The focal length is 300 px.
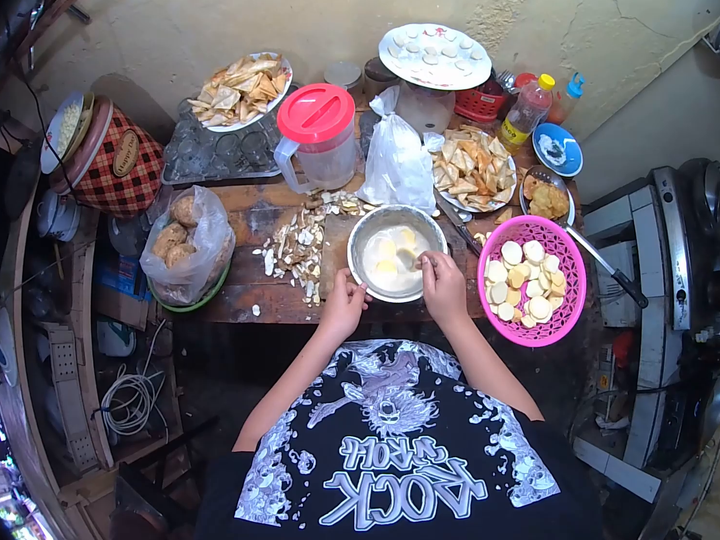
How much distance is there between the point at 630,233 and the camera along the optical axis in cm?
100.4

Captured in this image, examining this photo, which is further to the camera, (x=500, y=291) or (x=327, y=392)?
(x=500, y=291)

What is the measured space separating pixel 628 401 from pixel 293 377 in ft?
6.10

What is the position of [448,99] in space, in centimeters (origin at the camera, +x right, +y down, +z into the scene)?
(18.1, -36.3, 53.9)

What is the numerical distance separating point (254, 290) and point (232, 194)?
0.25 metres

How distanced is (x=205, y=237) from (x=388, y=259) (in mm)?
358

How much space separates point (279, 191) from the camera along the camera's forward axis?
26.44 inches

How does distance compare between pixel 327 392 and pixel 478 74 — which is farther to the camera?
pixel 478 74

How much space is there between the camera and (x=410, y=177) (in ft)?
1.89

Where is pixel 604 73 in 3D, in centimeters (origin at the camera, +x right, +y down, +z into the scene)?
(61.7, -51.5, 43.9)

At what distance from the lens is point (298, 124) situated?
17.02 inches

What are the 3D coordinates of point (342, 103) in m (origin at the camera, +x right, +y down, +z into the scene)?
(-0.033, -0.271, 0.433)

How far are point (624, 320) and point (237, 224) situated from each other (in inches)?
73.68

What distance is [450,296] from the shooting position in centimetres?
43.1

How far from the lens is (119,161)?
0.55 metres

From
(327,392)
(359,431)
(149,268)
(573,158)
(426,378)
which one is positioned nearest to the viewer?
(359,431)

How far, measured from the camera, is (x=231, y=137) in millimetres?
597

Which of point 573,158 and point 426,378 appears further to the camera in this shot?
point 573,158

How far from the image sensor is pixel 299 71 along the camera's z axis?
2.087ft

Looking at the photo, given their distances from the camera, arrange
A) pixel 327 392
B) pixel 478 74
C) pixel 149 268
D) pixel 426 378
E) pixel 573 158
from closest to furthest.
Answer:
pixel 327 392
pixel 426 378
pixel 478 74
pixel 149 268
pixel 573 158

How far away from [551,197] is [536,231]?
87 millimetres

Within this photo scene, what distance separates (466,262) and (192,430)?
1.53m

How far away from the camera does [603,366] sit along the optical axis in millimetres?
1304
